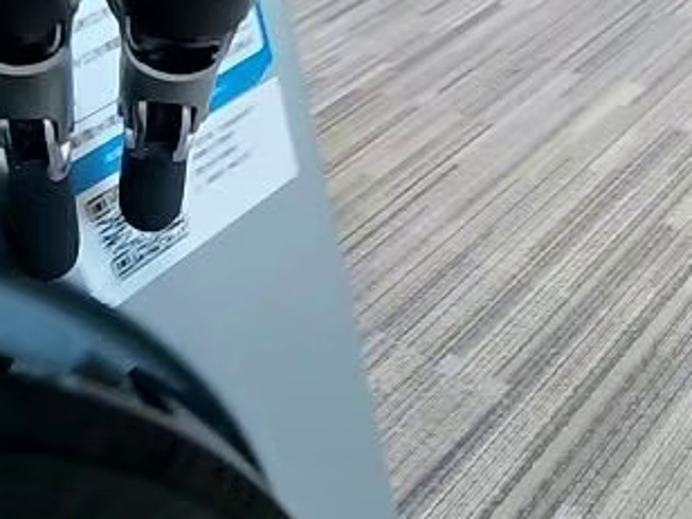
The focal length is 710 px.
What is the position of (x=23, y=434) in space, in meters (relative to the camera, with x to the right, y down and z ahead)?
(-0.056, 0.031, 0.119)

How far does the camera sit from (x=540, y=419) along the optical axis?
81.8cm

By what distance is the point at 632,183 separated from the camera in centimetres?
100.4

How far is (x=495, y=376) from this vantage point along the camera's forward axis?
0.858 meters

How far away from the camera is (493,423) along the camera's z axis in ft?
2.693

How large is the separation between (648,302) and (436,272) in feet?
0.797

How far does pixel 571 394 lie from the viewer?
2.740 feet

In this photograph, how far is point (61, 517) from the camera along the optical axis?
130 millimetres

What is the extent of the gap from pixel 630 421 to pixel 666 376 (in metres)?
0.074

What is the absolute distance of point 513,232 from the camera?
966mm

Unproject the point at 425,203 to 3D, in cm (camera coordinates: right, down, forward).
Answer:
(10.6, -7.8, 98.8)

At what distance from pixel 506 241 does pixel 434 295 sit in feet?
0.408

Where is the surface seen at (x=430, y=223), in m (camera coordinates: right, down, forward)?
(0.110, -0.049, 0.973)

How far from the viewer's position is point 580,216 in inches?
38.55

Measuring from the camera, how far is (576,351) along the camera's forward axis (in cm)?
87.1
